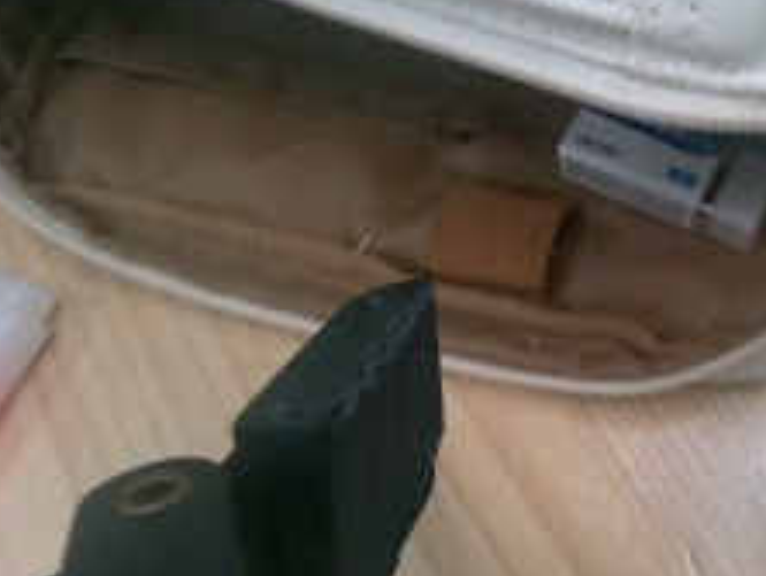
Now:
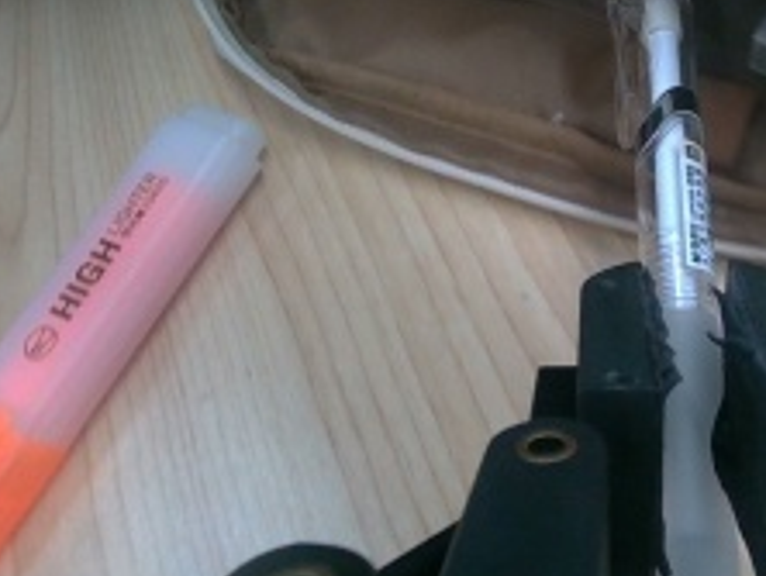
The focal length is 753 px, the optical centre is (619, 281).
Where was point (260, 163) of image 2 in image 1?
[49, 325]
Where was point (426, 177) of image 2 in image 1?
[230, 321]
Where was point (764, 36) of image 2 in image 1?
[568, 147]
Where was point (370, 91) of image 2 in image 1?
[165, 229]
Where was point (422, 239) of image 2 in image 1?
[226, 394]
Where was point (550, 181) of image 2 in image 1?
hidden
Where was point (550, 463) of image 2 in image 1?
on the gripper
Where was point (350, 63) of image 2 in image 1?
[143, 198]
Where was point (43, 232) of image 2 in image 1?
out of view
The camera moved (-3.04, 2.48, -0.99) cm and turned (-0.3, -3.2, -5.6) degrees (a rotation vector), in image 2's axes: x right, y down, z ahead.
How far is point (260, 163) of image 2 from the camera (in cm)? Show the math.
In image 1: (49, 325)
Lens distortion: small
Without the rotation = (49, 325) rotated by (0.3, 3.2, 5.6) degrees = (111, 268)
Disparity in x = 111 - 260 = -149 px
Pixels from centre = 111 - 619 = -508 px
Depth = (focal length * move right - pixels from centre * move ahead) / disparity = (753 * (-3.04) - (-508) * (-0.99)) / (-149) = (-2289.12 - 502.92) / (-149) = -2792.04 / (-149) = 18.7 cm
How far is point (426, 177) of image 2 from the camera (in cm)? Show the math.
In image 1: (230, 321)
Lens distortion: small
Without the rotation = (230, 321) rotated by (0.3, 3.2, 5.6) degrees = (280, 281)
Disparity in x = 280 - 426 = -146 px
Pixels from centre = 280 - 619 = -339 px
Depth = (focal length * move right - pixels from centre * move ahead) / disparity = (753 * (-3.04) - (-339) * (-0.99)) / (-146) = (-2289.12 - 335.61) / (-146) = -2624.73 / (-146) = 18.0 cm
